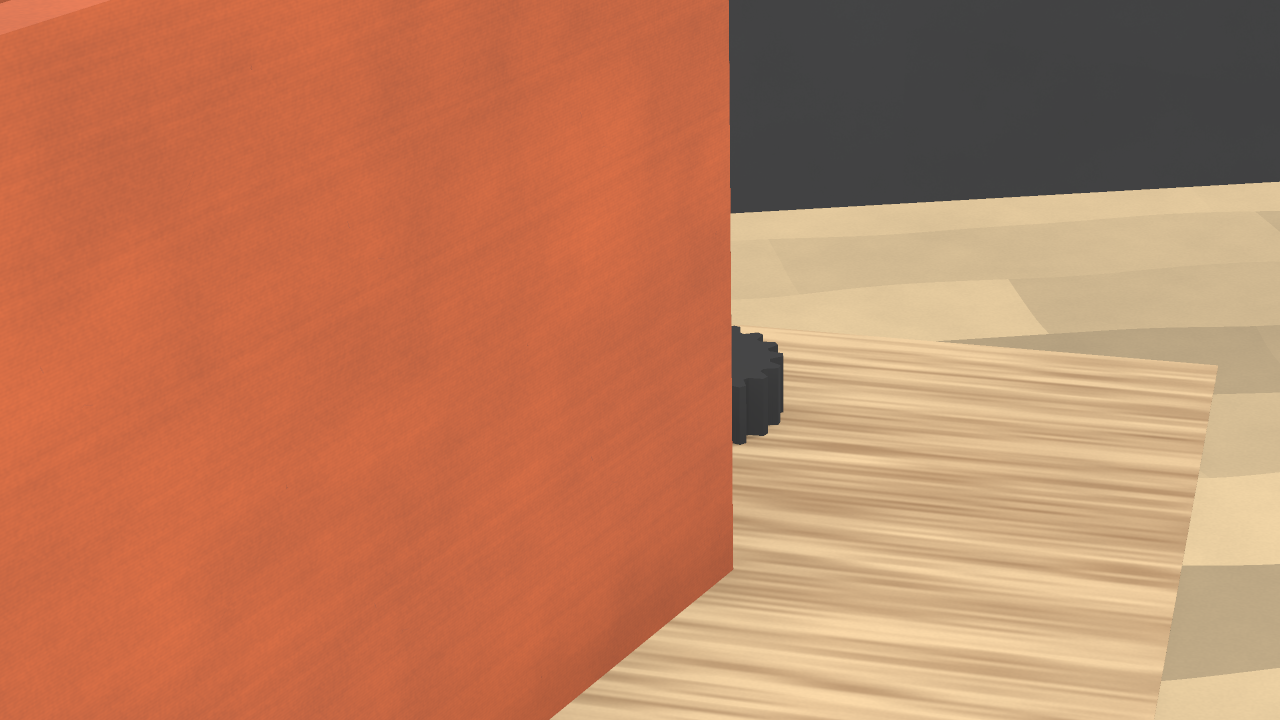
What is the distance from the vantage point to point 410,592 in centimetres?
44.0

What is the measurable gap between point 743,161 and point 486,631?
65.0cm

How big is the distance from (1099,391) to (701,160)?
18.0 centimetres

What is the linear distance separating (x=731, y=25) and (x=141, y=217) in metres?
0.729

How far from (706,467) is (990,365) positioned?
5.97 inches

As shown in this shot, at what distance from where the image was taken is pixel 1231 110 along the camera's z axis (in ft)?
3.648

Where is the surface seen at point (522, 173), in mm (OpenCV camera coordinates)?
(-21, -34, 446)

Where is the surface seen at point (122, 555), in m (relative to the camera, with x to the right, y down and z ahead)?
(-0.078, 0.030, 0.371)

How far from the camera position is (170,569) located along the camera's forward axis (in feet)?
1.250

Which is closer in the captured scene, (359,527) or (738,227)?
(359,527)

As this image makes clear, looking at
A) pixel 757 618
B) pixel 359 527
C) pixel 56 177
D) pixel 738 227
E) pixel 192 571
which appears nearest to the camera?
pixel 56 177

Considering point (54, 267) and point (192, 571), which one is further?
point (192, 571)

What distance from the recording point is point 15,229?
0.339 metres

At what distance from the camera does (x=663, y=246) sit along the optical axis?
49.6 centimetres

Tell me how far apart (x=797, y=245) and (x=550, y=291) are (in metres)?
0.296

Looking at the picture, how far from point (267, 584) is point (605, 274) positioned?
0.107 m

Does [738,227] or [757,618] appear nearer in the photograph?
[757,618]

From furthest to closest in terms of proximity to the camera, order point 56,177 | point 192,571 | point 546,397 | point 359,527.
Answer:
point 546,397
point 359,527
point 192,571
point 56,177

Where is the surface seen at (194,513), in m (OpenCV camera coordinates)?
(-0.070, 0.024, 0.384)

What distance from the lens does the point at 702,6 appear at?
0.492 meters

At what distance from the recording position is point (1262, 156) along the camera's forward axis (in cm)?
112.2

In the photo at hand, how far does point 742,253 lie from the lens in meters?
0.744

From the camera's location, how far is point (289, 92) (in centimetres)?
38.5
